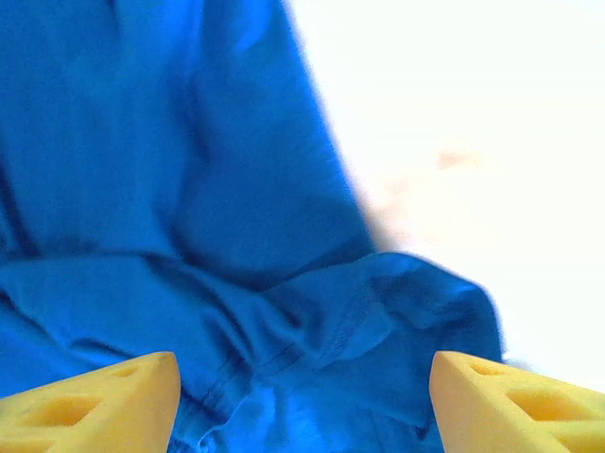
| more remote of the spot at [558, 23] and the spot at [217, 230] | the spot at [217, 230] |
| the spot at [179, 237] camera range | 21.0 centimetres |
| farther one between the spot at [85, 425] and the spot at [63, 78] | the spot at [63, 78] |
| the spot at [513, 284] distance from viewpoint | 16.2 centimetres |
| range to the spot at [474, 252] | 16.7 centimetres |
